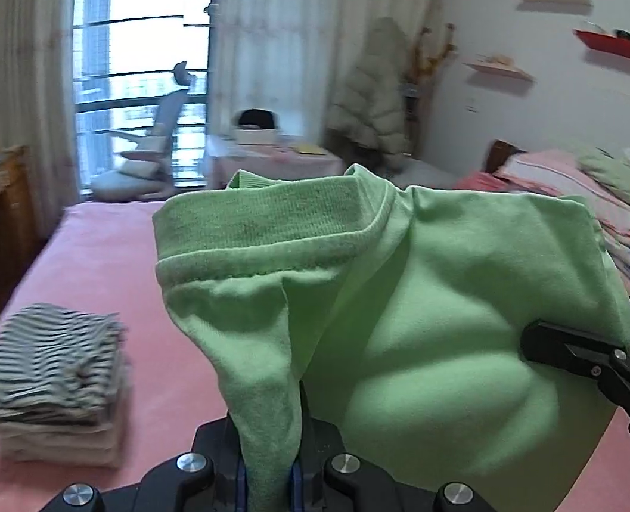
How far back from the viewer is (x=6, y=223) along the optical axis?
1609 mm

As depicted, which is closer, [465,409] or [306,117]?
[465,409]

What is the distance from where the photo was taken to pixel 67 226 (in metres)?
1.09

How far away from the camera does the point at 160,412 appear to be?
0.55 m

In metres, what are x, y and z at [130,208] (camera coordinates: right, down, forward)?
(-0.708, -0.201, 1.289)

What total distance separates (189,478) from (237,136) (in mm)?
2157

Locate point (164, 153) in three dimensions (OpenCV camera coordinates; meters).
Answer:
(-0.804, -0.582, 1.837)

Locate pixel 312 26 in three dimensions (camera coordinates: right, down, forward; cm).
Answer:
(3.7, -153.2, 210.0)

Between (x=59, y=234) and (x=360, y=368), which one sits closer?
(x=360, y=368)

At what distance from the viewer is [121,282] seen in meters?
0.85

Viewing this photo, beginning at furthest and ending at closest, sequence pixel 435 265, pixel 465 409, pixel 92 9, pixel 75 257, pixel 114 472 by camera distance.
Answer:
pixel 92 9
pixel 75 257
pixel 114 472
pixel 435 265
pixel 465 409

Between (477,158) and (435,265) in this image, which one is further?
(477,158)

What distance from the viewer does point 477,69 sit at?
198.1 cm

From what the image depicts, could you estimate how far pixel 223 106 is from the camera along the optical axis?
2.26m

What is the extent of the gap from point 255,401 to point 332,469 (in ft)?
0.08

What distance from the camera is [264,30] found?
6.777 ft

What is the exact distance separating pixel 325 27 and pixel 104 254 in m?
2.03

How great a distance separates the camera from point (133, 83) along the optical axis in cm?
210.7

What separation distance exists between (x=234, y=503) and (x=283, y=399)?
0.093 feet

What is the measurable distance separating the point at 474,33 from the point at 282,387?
2.63m

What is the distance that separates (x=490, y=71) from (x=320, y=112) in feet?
3.81

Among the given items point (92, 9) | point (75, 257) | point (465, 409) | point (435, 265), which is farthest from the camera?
point (92, 9)

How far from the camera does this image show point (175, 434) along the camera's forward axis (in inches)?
20.26
